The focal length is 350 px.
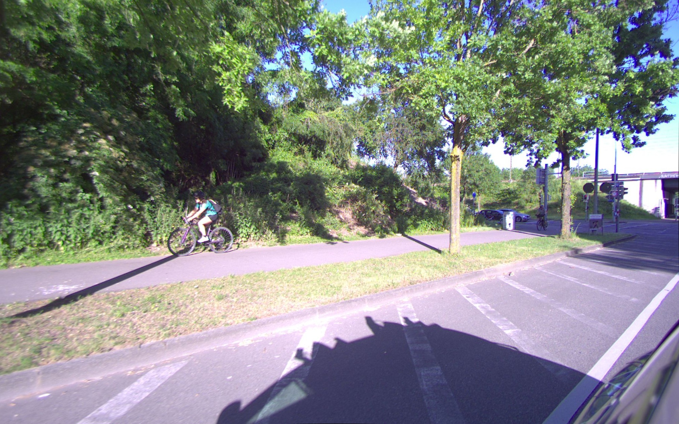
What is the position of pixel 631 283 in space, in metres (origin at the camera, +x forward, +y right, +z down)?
(7.26, 6.13, 1.49)

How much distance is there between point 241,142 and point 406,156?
1493 centimetres

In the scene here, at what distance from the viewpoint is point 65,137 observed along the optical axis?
893 cm

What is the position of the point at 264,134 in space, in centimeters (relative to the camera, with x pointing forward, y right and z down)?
(1989, -399, -401)

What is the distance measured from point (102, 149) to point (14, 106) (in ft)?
33.3

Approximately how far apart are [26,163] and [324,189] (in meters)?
9.87

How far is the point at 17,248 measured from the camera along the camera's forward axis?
8.13 m

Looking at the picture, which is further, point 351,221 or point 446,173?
point 446,173

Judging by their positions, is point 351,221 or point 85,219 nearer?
point 85,219

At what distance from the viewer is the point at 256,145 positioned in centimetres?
1844

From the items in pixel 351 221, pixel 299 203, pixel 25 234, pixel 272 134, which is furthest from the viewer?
pixel 272 134

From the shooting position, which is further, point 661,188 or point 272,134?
point 661,188

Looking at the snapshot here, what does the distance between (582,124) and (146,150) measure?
56.1ft

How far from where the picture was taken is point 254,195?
1247 cm

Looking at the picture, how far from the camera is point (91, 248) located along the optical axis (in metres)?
8.72

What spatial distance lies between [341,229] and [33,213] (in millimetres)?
10046

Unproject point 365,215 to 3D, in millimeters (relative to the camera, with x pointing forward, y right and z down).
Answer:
(17273, 1510, 349)

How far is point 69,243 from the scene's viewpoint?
8230 mm

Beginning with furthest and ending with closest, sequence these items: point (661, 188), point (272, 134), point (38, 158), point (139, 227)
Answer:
point (661, 188)
point (272, 134)
point (139, 227)
point (38, 158)

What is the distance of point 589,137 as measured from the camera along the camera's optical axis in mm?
15041

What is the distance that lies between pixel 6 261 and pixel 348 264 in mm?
7357

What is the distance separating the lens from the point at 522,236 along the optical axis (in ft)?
53.3

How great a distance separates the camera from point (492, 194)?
239 feet
